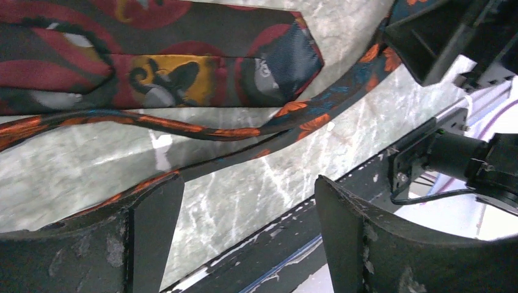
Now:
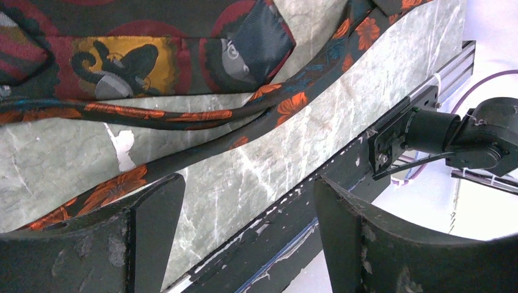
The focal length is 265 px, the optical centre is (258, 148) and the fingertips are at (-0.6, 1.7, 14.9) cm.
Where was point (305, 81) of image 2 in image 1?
[329, 104]
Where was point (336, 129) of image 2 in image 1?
[356, 145]
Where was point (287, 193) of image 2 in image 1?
[303, 202]
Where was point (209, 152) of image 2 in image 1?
[234, 159]
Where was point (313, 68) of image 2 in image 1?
[339, 89]
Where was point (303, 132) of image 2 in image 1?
[323, 146]
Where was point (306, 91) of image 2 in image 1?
[329, 112]
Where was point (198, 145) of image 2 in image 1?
[225, 154]
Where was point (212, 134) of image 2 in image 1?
[239, 143]
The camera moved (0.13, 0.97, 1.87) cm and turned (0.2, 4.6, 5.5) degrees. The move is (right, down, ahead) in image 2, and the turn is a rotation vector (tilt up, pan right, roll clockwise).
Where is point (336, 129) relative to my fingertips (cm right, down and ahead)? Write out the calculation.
Same point in image 1: (356, 145)
Lens distortion: small
With the camera's turn undone = (356, 145) rotated by (-0.2, -4.6, -5.5) degrees = (332, 138)
Shift in y = 138 - 129 = 9 px, too small to triangulate
Depth ≈ 31.2 cm
Right of the camera = (x - centre x) * depth / focal length = (336 - 258) * 31.2 / 265 = 9.2 cm
Down from the camera = (y - centre y) * depth / focal length = (129 - 148) * 31.2 / 265 = -2.2 cm
Offset = (right, down, depth) - fingertips = (9.2, -2.2, 31.2) - (-0.6, 1.7, 14.9) = (9.8, -3.9, 16.3) cm
Would the fingertips close on that exact spot? no
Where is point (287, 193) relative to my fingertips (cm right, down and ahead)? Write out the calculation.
Same point in image 1: (303, 202)
Lens distortion: small
With the camera's turn undone = (303, 202) rotated by (-0.2, -4.6, -5.5) degrees = (286, 199)
Shift in y = 199 - 193 = 6 px, too small to triangulate
Depth ≈ 28.8 cm
Right of the camera = (x - centre x) * depth / focal length = (287 - 258) * 28.8 / 265 = 3.2 cm
Down from the camera = (y - centre y) * depth / focal length = (193 - 148) * 28.8 / 265 = 4.9 cm
Offset = (right, down, depth) - fingertips = (3.2, 4.9, 28.8) - (-0.6, 1.7, 14.9) = (3.8, 3.2, 13.9) cm
Would the fingertips close on that exact spot? no
